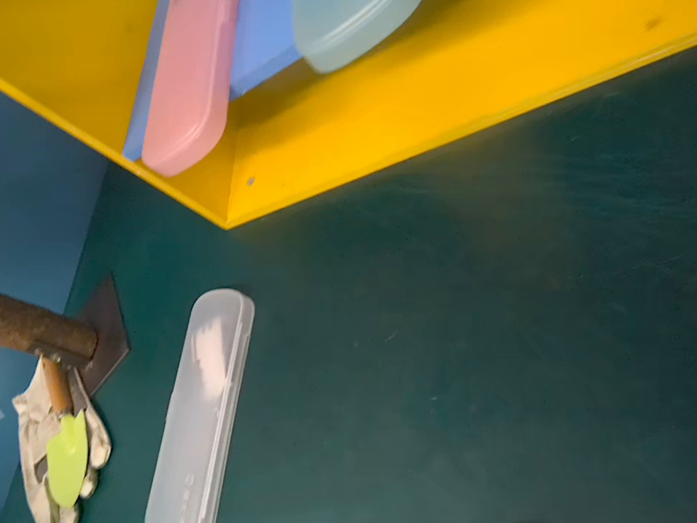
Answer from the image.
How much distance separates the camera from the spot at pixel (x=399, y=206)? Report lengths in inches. roughly 16.4 inches
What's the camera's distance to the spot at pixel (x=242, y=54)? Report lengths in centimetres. roughly 35.4 centimetres
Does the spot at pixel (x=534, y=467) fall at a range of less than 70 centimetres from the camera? yes
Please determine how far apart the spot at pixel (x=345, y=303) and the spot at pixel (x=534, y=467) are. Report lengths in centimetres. roughly 17.2 centimetres
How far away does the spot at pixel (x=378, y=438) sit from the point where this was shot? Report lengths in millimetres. roughly 350 millimetres
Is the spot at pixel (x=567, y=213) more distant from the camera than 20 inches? no
